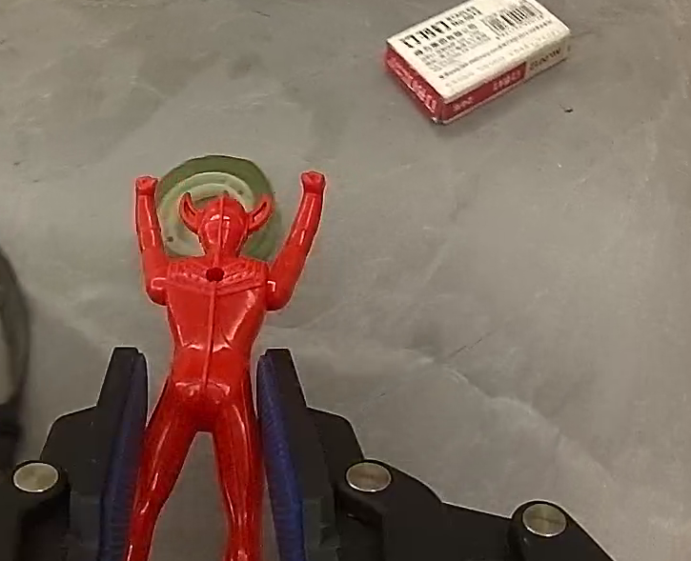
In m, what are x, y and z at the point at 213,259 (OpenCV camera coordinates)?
(-0.031, -0.005, 0.136)

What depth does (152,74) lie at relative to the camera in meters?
0.239

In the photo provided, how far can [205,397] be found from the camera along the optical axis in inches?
4.69

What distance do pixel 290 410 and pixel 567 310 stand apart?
111 millimetres

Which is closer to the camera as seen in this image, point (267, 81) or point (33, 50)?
point (267, 81)

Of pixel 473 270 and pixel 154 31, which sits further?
pixel 154 31

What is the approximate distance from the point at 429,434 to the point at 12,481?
0.118 metres

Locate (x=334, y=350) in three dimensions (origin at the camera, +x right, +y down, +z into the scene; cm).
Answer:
(-0.3, 2.1, 17.8)

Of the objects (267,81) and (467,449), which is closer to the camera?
(467,449)

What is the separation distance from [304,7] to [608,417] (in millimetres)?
211

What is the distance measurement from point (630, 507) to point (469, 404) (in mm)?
61

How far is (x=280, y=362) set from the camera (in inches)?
4.67

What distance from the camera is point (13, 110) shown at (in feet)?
0.787

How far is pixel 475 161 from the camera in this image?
204 mm

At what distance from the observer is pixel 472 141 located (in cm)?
20.8

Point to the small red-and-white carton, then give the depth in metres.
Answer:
[481,50], 0.206 metres

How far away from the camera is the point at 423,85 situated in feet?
0.676

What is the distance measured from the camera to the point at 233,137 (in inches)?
8.59
